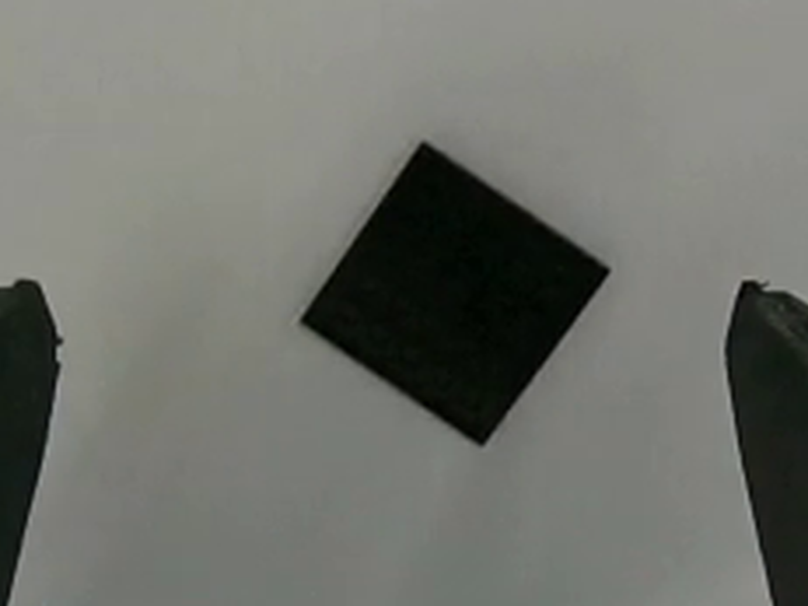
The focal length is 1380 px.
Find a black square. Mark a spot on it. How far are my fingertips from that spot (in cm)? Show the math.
Where the fingertips would meet: at (385, 323), depth ≈ 14.9 cm
Black square: at (452, 292), depth ≈ 29.2 cm
Forward = object depth - fingertip depth = 29.2 - 14.9 = 14.3 cm
Right of the fingertips ≈ 0.8 cm
Down from the fingertips ≈ 1.1 cm
Distance = √(forward² + right² + down²) = √(14.3² + 0.8² + 1.1²) = 14.4 cm
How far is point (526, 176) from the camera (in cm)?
28.7
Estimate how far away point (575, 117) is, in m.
0.284
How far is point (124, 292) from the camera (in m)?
0.300
